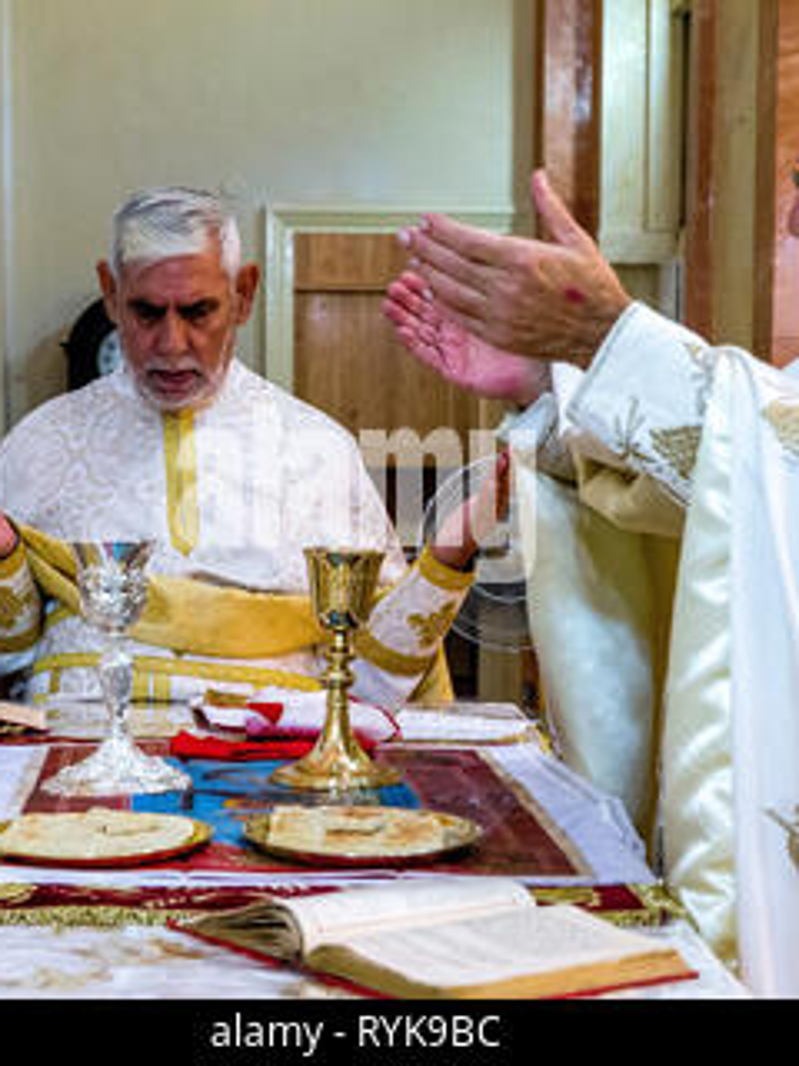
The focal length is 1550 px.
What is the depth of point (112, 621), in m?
1.79
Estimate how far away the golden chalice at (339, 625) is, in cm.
172.7
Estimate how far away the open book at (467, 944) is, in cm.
110.4
